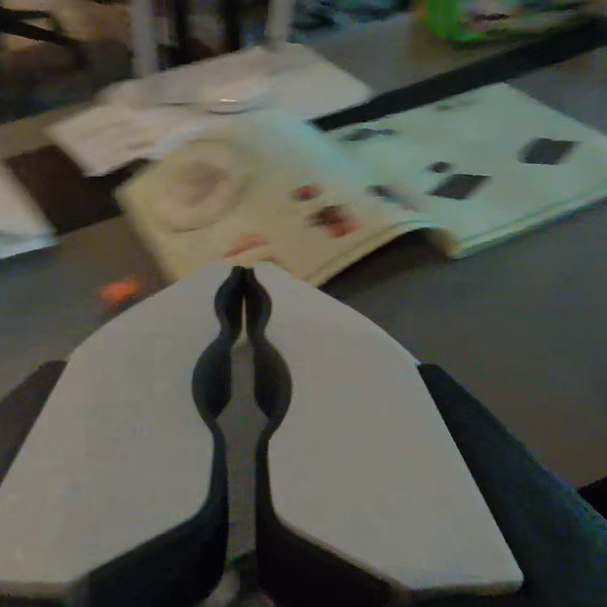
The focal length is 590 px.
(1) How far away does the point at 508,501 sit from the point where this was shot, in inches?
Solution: Approx. 3.0 inches.
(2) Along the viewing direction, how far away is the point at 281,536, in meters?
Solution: Approx. 0.069 meters.
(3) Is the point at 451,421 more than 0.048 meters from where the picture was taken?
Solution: Yes.
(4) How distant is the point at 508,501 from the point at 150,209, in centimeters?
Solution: Approx. 37.9 centimeters.
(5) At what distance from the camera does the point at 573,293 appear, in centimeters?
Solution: Approx. 38.7 centimeters.
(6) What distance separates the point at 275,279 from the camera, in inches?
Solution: Approx. 4.7 inches.
